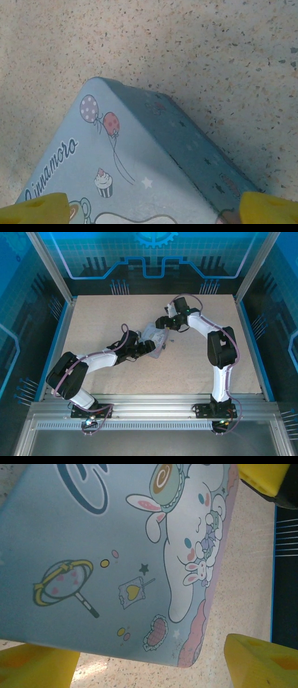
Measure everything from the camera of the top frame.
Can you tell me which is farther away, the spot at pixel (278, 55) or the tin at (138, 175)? the spot at pixel (278, 55)
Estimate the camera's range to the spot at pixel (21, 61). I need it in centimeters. about 33.0 cm
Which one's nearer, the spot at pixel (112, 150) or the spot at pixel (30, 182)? the spot at pixel (112, 150)
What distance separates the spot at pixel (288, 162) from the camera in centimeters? about 13.9 cm
